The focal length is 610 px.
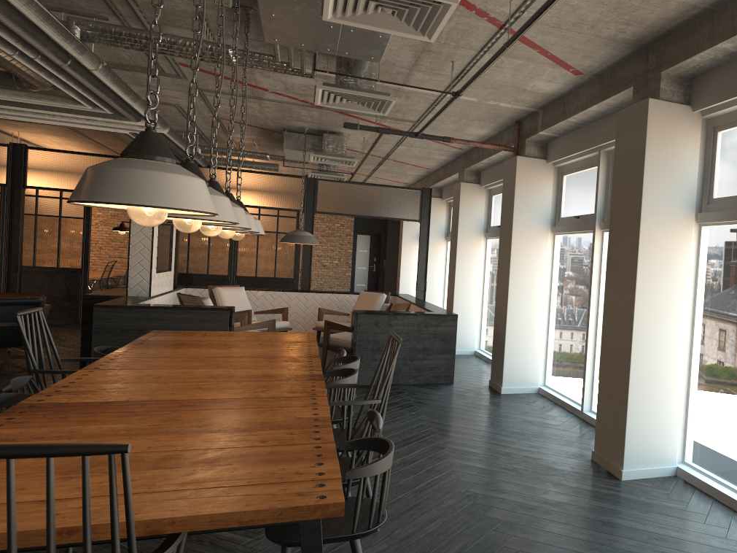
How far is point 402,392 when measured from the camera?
675 cm

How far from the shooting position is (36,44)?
15.9 feet

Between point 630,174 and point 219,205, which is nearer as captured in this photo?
point 219,205

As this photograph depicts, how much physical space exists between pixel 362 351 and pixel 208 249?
5.77m

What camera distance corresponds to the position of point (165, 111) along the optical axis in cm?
878

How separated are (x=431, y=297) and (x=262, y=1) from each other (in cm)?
884

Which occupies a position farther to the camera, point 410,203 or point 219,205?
point 410,203

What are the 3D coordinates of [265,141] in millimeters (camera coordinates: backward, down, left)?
(-10315, -2071, 1485)

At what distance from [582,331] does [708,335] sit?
210cm

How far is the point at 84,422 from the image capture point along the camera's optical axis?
2638 millimetres

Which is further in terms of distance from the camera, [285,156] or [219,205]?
[285,156]

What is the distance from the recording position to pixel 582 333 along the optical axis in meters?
5.87

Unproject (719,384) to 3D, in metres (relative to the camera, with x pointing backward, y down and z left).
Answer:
(-3.65, 0.74, -2.32)

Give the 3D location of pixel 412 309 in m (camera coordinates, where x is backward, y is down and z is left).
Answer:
(-8.99, 0.48, -0.63)

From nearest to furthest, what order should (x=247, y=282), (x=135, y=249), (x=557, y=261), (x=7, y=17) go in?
(x=7, y=17)
(x=557, y=261)
(x=135, y=249)
(x=247, y=282)

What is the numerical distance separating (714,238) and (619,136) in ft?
3.45

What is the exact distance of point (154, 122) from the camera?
2.03m

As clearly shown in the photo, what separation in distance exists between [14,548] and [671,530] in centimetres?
297

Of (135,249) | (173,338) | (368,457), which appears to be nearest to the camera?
(368,457)

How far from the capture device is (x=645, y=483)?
3.83 meters

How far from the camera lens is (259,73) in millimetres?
6309

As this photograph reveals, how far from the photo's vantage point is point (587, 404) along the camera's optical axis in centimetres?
555

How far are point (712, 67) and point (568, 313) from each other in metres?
3.19
